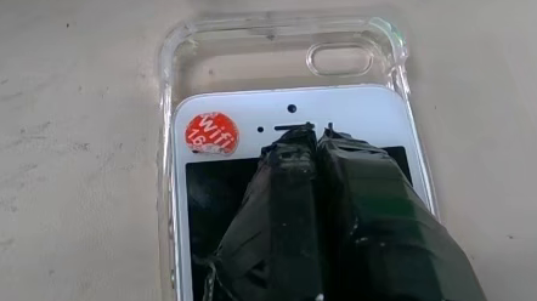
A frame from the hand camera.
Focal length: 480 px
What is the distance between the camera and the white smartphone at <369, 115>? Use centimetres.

The camera is 10.9 cm from the white smartphone at <369, 115>.

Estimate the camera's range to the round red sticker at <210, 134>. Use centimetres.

10.3 cm.

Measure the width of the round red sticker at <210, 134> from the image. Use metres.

Roughly 0.011 m.

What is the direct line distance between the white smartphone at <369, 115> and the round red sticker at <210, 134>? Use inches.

The distance is about 1.4 in.

